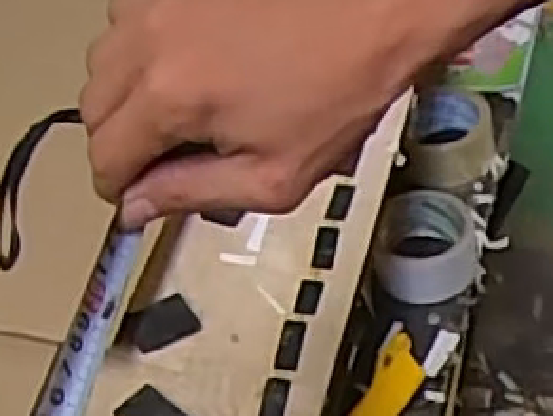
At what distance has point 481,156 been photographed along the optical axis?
1.11 m

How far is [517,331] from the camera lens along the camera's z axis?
1587mm

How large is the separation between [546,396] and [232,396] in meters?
0.92

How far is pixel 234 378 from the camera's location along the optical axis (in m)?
0.70

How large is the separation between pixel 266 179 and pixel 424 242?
69.9cm

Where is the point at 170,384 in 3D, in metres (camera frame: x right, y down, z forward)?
(-0.071, 0.117, 0.700)

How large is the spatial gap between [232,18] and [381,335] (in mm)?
640

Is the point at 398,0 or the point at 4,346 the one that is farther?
the point at 4,346

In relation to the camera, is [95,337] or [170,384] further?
[170,384]

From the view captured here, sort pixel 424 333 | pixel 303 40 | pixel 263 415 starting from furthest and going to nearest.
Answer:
pixel 424 333
pixel 263 415
pixel 303 40

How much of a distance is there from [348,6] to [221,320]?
0.41m

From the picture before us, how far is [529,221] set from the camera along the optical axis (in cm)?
197.9

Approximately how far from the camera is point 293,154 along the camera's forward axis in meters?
0.36

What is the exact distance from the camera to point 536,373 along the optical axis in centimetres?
152.9

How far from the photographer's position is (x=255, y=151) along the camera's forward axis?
359 millimetres

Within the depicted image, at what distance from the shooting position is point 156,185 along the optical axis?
1.247 feet

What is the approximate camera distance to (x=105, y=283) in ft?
1.26

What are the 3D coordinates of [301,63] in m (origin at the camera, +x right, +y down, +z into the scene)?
(0.008, -0.047, 0.352)

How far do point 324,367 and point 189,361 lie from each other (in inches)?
3.60

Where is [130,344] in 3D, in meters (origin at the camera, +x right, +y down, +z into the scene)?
(-0.100, 0.094, 0.723)

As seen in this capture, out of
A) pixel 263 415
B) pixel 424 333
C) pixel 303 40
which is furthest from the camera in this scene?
pixel 424 333

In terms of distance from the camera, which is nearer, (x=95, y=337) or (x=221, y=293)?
(x=95, y=337)

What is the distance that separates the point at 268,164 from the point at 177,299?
1.296 feet
